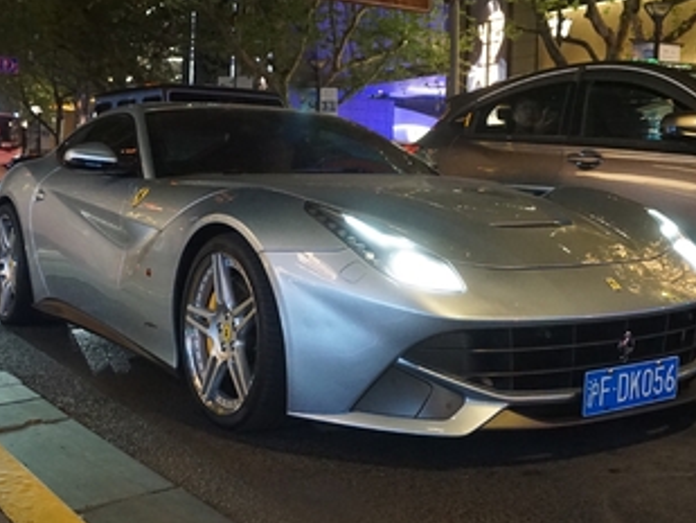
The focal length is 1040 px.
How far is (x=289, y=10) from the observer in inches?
951

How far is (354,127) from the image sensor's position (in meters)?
5.67

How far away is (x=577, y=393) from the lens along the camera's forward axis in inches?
141

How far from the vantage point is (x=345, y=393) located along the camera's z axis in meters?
3.62

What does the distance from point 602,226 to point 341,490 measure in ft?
5.28

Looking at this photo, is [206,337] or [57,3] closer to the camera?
[206,337]

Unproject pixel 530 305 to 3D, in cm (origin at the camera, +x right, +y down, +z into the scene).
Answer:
(61, 15, 351)

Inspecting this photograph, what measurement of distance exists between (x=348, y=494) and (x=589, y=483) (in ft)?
2.75

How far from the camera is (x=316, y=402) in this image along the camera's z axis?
3701 mm

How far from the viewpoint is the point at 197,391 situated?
14.1ft

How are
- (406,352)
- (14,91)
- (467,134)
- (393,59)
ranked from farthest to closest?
(14,91)
(393,59)
(467,134)
(406,352)

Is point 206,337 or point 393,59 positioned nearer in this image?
point 206,337

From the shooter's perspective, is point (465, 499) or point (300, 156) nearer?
point (465, 499)

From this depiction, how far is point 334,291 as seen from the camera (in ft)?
11.8

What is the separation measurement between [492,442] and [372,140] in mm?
2049

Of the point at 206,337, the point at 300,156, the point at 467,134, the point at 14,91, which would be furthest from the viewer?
the point at 14,91

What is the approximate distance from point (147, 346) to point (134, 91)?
38.3 feet

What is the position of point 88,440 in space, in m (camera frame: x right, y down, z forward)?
(-1.03, 0.71, 4.19)

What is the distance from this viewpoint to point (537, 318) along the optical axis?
137 inches

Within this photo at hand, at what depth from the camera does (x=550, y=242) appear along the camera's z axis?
3949mm

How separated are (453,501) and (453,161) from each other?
371cm

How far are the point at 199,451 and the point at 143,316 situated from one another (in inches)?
35.3

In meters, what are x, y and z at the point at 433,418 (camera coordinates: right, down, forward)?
(0.29, 0.52, 3.50)
